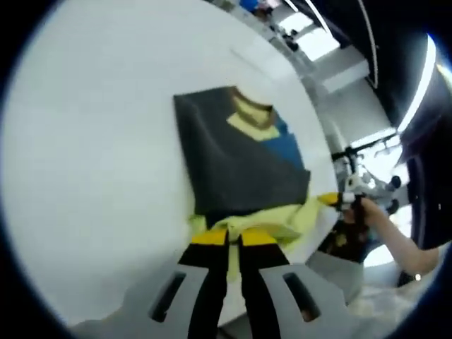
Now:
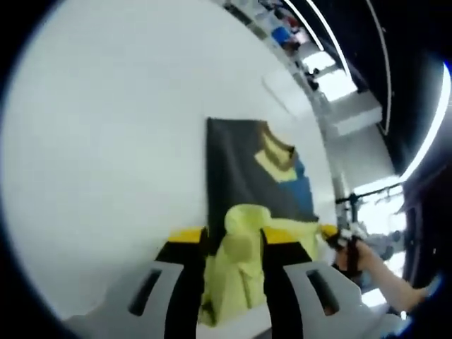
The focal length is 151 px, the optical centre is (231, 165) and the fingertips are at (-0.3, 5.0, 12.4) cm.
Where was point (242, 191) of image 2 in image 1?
[222, 159]
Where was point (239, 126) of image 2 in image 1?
[208, 96]
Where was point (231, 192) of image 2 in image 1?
[210, 163]
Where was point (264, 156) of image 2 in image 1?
[238, 118]
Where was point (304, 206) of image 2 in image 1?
[292, 163]
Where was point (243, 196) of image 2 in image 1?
[223, 165]
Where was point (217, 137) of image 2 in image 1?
[185, 112]
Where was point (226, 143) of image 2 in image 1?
[196, 115]
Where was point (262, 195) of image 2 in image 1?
[245, 159]
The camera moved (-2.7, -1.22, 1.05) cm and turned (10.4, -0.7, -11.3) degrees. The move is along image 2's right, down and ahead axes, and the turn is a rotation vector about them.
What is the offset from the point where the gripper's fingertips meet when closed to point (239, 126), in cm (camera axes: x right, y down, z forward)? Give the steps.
Match in image 1: (208, 96)
Lens distortion: too large to triangulate
Depth by eye ~ 21.3 cm
Right of the camera = (x - centre x) * depth / focal length = (239 - 231) * 21.3 / 151 = 1.1 cm
Down from the camera = (y - centre y) * depth / focal length = (126 - 165) * 21.3 / 151 = -5.5 cm
From the fingertips = (right, down, depth) - fingertips = (1.1, -5.5, 21.3) - (-0.3, 5.0, 12.4) = (1.4, -10.5, 8.9) cm
Between the fingers? no
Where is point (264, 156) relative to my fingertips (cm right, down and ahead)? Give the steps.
Match in image 1: (238, 118)
Lens distortion: small
Without the rotation = (238, 118) rotated by (-10.4, 0.7, 11.3) degrees = (246, 149)
Parallax in x = 246 - 264 = -18 px
Pixels from centre = 246 - 231 = 15 px
Depth = (focal length * move right - pixels from centre * move ahead) / parallax = (151 * (-2.7) - 15 * 1.05) / (-18) = (-407.7 - 15.75) / (-18) = -423.45 / (-18) = 23.5 cm
Right of the camera = (x - centre x) * depth / focal length = (264 - 231) * 23.5 / 151 = 5.1 cm
Down from the camera = (y - centre y) * depth / focal length = (156 - 165) * 23.5 / 151 = -1.4 cm
From the fingertips = (right, down, depth) - fingertips = (5.1, -1.4, 23.5) - (-0.3, 5.0, 12.4) = (5.4, -6.4, 11.1) cm
Between the fingers? no
